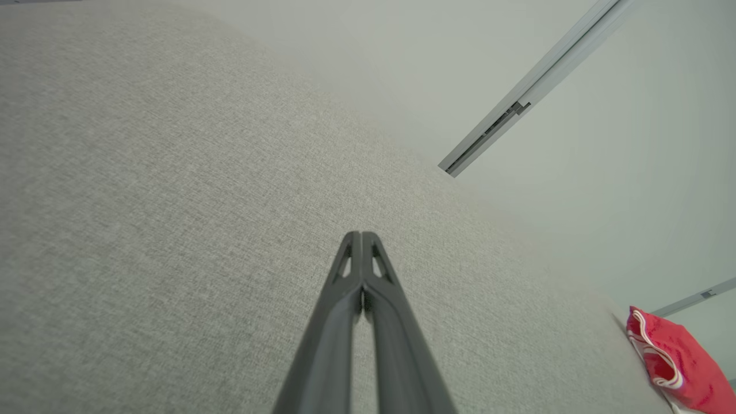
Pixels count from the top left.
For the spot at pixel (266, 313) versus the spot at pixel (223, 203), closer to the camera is the spot at pixel (266, 313).
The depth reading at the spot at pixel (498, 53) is 24.5 inches.
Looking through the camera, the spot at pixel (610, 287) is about 38.2 inches away.
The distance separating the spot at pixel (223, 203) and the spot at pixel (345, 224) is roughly 3.4 inches.
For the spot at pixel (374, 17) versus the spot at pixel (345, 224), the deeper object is the spot at pixel (374, 17).
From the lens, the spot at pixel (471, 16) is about 23.3 inches away.
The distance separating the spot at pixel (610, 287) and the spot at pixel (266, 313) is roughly 49.0 inches.
